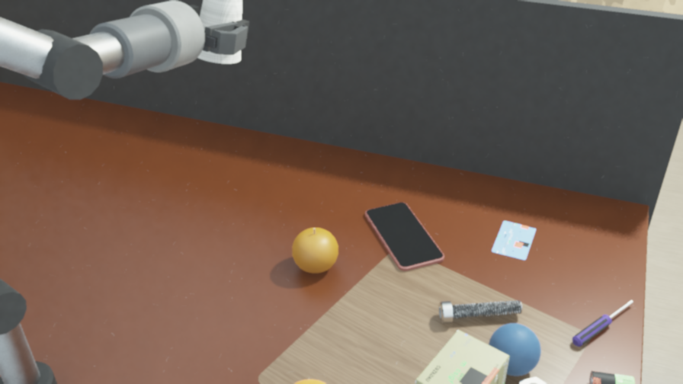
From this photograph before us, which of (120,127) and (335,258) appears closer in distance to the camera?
(335,258)

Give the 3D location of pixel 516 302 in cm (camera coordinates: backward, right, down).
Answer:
(-100.4, 24.7, 15.6)

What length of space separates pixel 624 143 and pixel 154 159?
84.7 centimetres

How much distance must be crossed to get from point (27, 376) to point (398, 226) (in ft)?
1.937

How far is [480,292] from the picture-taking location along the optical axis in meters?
1.053

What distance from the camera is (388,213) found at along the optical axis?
1.199 meters

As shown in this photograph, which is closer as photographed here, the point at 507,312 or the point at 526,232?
the point at 507,312

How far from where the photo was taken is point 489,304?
100.2 cm

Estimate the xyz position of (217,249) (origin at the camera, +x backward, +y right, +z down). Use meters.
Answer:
(-1.141, -0.199, 0.093)

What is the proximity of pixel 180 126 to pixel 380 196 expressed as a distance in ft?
1.545

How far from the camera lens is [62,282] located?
108.3cm

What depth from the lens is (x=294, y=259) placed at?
1075 mm

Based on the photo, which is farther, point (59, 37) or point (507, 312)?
point (507, 312)

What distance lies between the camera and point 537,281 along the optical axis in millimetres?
1072

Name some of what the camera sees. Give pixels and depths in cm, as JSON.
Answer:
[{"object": "card", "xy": [514, 240], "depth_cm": 115.0}, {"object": "ball", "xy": [517, 347], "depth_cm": 88.8}, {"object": "phone", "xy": [404, 236], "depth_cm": 114.9}, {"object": "bolt", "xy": [477, 309], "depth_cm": 99.5}]

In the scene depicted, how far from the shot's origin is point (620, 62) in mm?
1104

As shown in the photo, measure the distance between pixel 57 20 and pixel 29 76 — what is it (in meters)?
0.877

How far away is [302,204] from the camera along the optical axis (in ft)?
4.057
